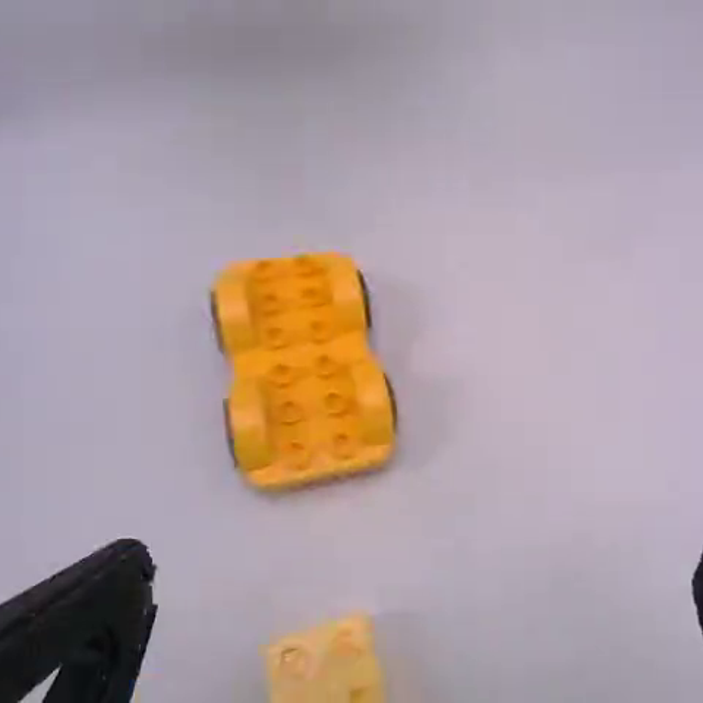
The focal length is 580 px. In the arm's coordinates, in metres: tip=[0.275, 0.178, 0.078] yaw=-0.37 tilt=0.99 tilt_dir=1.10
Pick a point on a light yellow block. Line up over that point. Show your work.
Light yellow block: at (327, 664)
Where the gripper would land: (381, 632)
Offset right in the picture: about -0.017 m
Offset up in the picture: about -0.011 m
Picture right, in the arm's axes = (cos(yaw), sin(yaw)) = (cos(-0.37), sin(-0.37)) = (0.932, -0.362)
Picture up, in the arm's axes = (-sin(yaw), cos(yaw)) = (0.362, 0.932)
Move = offset right * picture right + offset up * picture up = -0.017 * (0.932, -0.362) + (-0.011) * (0.362, 0.932) = (-0.020, -0.004) m
Goal = tip + move = (0.275, 0.178) + (-0.020, -0.004) = (0.255, 0.174) m
Length of the move = sqrt((-0.020)^2 + (-0.004)^2) = 0.02040 m
Lined up before moving (within 0.02 m)? 0.02040 >= 0.02, so no
